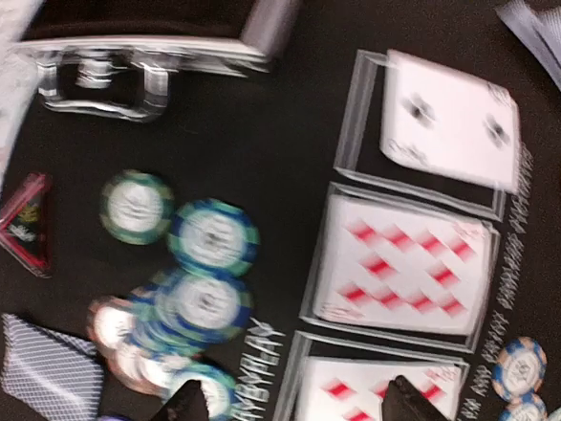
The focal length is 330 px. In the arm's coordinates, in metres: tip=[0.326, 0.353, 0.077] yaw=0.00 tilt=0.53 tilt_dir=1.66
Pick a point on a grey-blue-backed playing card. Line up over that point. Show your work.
Grey-blue-backed playing card: at (48, 375)
Going straight down, the gripper lands at: (301, 342)
Gap right in the picture: about -0.168 m
Gap up in the picture: about -0.036 m
Picture right, in the arm's axes = (cos(yaw), sin(yaw)) = (cos(0.00), sin(0.00)) = (1.000, 0.000)
Picture up, in the arm's axes = (-sin(yaw), cos(yaw)) = (0.000, 1.000)
Move = gap right * picture right + gap up * picture up = -0.168 * (1.000, 0.000) + (-0.036) * (0.000, 1.000) = (-0.168, -0.036) m
Goal = tip + move = (0.326, 0.353) + (-0.168, -0.036) = (0.158, 0.317) m
Length of the move = sqrt((-0.168)^2 + (-0.036)^2) = 0.172 m
Lined up already (within 0.02 m)? 0.172 >= 0.02, so no
